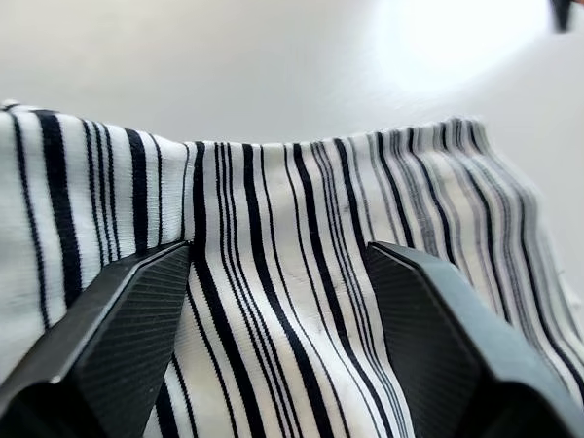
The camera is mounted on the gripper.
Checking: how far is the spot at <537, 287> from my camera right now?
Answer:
That's 13.1 centimeters.
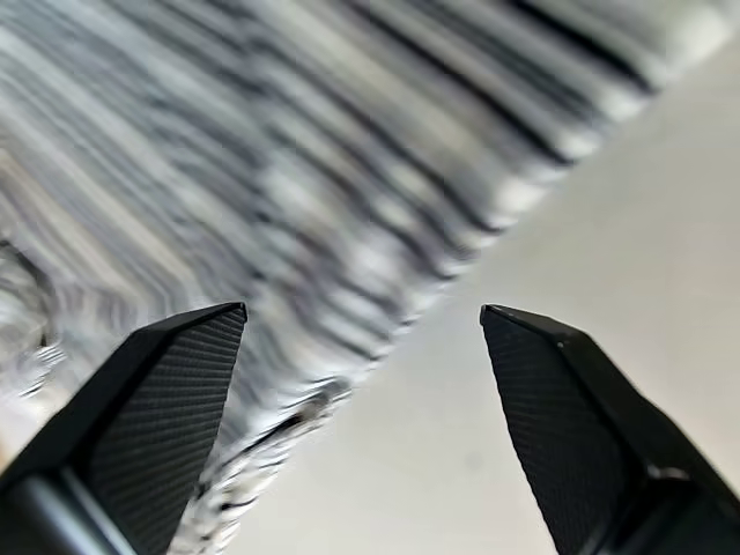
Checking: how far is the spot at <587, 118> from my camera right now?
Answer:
That's 8.8 centimeters.
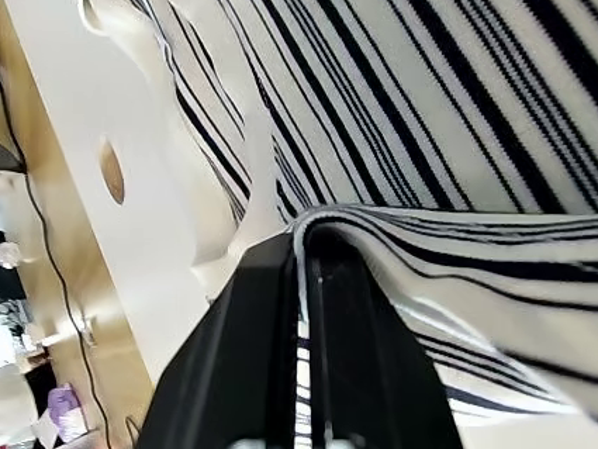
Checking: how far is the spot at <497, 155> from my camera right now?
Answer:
That's 8.1 centimeters.
